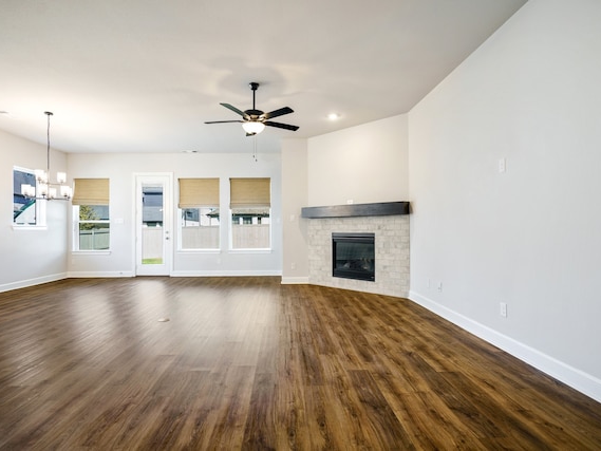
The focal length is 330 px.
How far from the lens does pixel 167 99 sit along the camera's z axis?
4550mm

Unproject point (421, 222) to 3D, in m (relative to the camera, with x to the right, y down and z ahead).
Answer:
(1.77, -0.05, 4.88)

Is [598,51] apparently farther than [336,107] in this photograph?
No

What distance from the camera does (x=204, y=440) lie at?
1.70m

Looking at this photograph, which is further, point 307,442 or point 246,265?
point 246,265

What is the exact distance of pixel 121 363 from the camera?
106 inches

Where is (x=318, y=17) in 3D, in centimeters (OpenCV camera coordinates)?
(15, -179, 285)

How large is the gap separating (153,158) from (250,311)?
5.29 meters

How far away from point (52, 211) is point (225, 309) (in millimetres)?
5385

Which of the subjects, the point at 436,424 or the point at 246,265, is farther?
the point at 246,265

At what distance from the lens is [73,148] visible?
23.8 feet

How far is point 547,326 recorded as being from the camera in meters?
2.57

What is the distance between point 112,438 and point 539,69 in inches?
151

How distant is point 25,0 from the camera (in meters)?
2.54

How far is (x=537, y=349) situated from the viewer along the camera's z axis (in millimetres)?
2679

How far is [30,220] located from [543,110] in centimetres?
856

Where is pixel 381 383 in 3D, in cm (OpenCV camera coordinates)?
(57, 112, 236)

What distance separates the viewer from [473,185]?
11.6ft

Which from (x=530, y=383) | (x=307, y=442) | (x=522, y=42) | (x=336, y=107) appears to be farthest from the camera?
(x=336, y=107)

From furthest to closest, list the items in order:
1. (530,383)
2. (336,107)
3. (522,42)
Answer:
(336,107) > (522,42) > (530,383)

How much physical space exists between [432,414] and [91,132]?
6.81 metres

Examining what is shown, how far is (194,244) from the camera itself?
315 inches

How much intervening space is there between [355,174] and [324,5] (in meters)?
3.50
